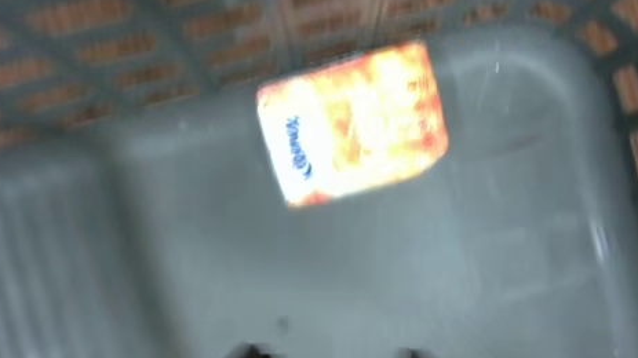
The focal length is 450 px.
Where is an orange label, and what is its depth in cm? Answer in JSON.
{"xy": [354, 134], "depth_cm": 19.3}
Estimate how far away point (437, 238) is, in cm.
22.3
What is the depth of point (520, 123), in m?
0.221
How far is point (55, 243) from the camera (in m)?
0.216
